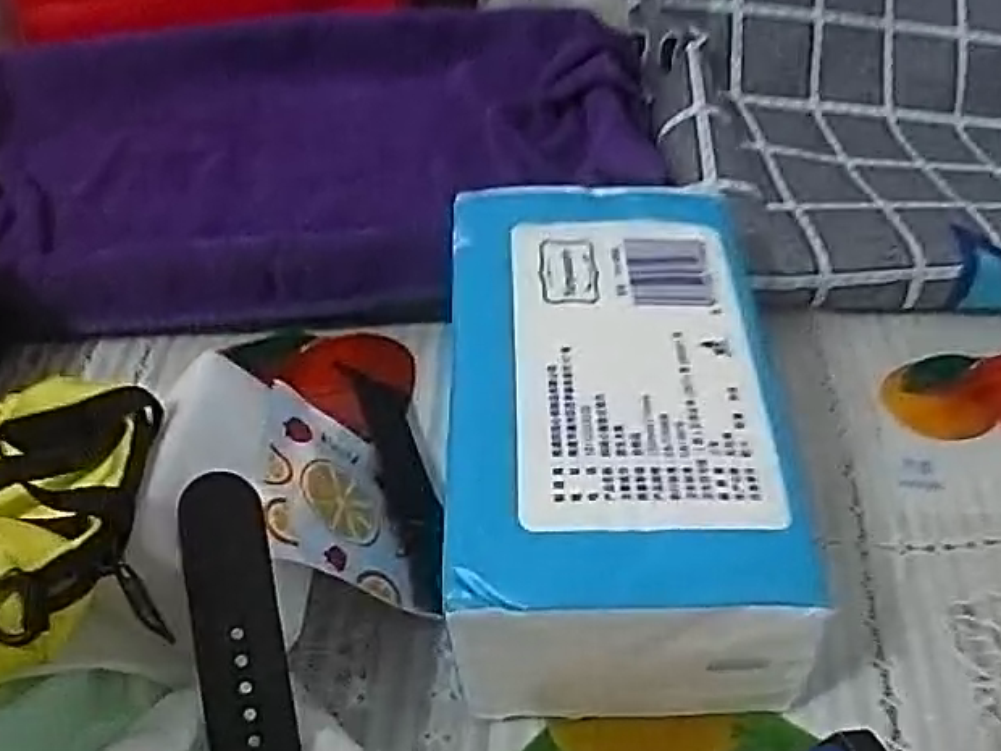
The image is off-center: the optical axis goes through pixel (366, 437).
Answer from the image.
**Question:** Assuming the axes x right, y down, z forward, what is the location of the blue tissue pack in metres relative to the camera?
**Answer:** (0.053, 0.024, 0.214)

